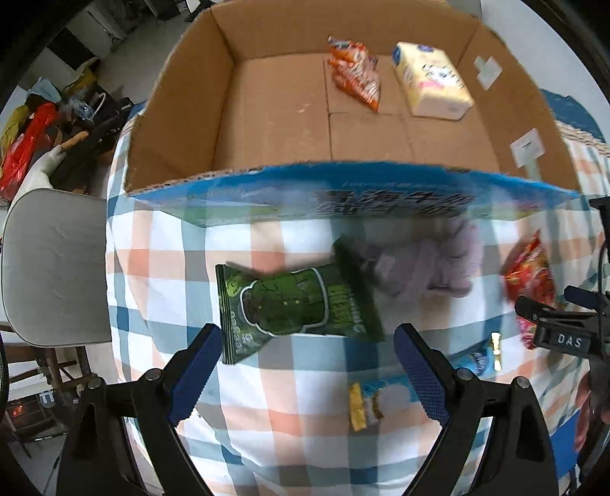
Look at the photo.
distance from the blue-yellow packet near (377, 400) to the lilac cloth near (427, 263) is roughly 12 centimeters
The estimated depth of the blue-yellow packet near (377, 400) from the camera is 17 centimeters.
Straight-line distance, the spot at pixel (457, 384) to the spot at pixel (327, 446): 18 centimeters.
